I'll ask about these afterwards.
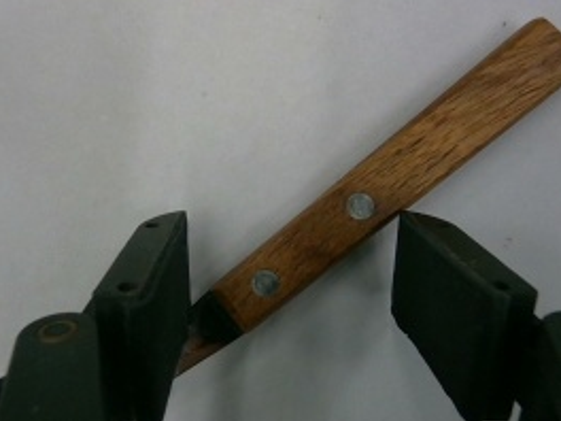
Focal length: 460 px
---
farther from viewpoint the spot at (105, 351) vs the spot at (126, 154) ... the spot at (126, 154)
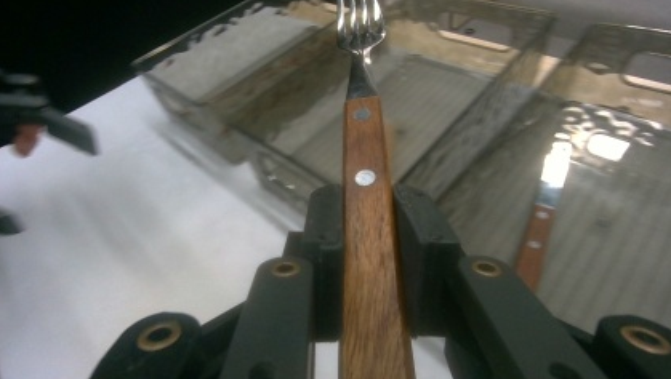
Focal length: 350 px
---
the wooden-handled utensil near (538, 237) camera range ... 23.9 centimeters
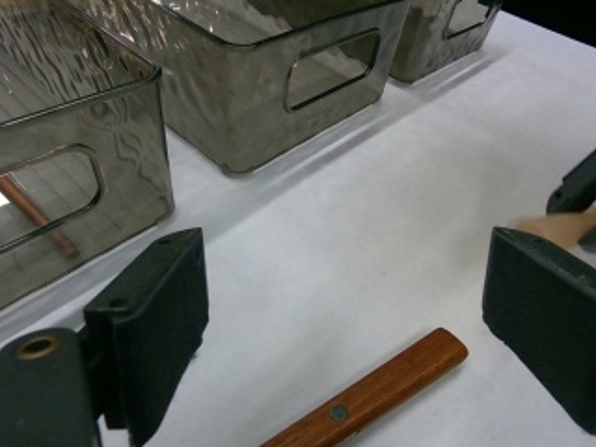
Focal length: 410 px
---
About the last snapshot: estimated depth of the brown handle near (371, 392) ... 14.6 centimeters
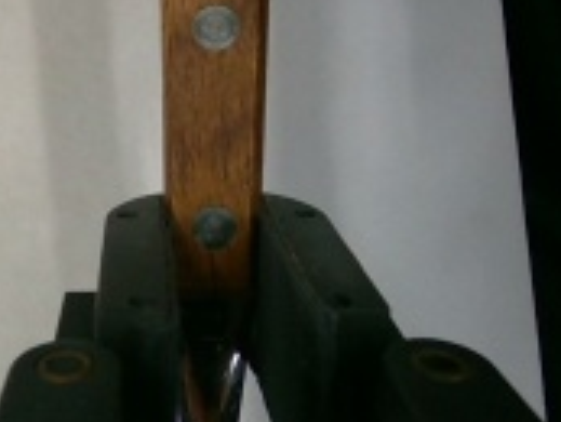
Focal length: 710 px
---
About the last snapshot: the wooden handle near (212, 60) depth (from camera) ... 8.0 centimeters
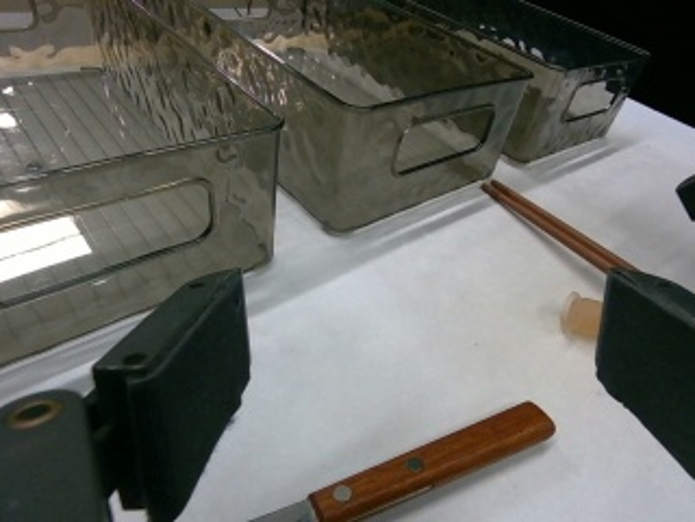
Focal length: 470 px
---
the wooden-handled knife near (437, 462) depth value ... 16.2 centimeters
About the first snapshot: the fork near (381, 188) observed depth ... 10.2 centimeters
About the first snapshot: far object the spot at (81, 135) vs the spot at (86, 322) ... the spot at (81, 135)
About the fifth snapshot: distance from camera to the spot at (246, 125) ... 22.0 centimeters
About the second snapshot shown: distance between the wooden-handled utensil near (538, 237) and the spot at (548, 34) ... 18.8 centimeters
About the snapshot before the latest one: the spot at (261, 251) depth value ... 8.9 centimeters
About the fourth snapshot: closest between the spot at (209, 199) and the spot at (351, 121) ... the spot at (209, 199)
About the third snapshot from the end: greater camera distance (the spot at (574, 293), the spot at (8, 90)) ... the spot at (8, 90)
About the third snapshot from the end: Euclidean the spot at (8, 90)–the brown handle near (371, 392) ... 27.6 centimeters
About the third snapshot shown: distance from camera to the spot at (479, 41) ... 38.5 centimeters
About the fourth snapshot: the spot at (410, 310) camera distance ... 15.6 centimeters
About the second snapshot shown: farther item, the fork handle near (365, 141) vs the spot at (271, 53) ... the spot at (271, 53)
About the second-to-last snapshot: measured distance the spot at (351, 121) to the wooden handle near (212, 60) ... 7.7 centimeters
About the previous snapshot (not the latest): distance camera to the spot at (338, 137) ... 15.3 centimeters
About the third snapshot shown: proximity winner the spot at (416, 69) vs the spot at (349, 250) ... the spot at (349, 250)
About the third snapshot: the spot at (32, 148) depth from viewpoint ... 13.1 centimeters
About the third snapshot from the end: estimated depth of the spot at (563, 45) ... 44.4 centimeters
